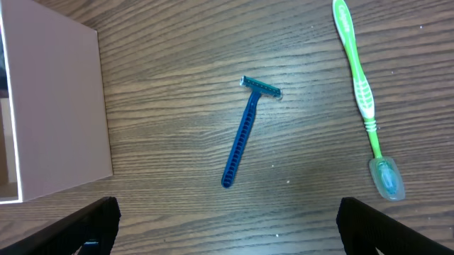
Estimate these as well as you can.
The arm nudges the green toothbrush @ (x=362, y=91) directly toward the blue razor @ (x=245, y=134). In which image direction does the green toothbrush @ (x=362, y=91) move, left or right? left
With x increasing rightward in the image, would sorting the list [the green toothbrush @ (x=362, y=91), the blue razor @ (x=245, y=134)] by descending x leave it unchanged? yes
